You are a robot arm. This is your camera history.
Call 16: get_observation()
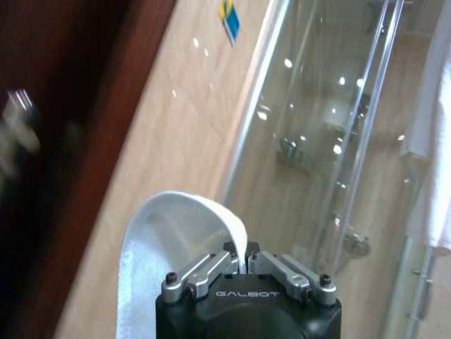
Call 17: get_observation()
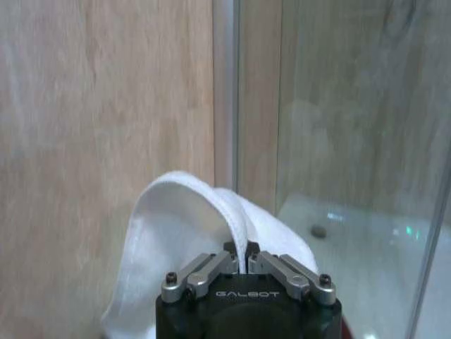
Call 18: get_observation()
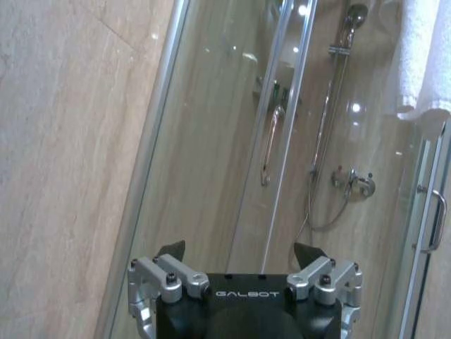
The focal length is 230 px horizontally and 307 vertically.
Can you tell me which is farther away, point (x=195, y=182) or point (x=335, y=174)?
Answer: Point (x=335, y=174).
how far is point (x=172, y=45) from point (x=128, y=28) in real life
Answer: Roughly 14.1 cm.
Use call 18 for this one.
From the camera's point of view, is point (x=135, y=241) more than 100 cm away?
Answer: No.
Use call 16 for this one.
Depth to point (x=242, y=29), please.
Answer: Roughly 75.7 cm.
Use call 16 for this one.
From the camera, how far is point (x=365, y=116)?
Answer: Roughly 78.3 cm.
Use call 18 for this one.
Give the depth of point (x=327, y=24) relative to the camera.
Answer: Roughly 135.0 cm.
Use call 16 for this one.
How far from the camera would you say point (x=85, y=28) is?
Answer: Roughly 40.3 cm.
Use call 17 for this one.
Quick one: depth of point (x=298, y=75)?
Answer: Roughly 36.4 cm.
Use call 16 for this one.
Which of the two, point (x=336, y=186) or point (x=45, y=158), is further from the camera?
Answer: Point (x=336, y=186).
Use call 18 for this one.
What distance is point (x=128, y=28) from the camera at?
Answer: Roughly 63.4 cm.
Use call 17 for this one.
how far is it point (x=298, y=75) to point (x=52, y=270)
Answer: Roughly 36.0 cm.
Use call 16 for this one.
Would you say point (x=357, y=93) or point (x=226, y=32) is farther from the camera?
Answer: Point (x=357, y=93).
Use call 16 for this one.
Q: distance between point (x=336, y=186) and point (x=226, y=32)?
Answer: Roughly 50.7 cm.
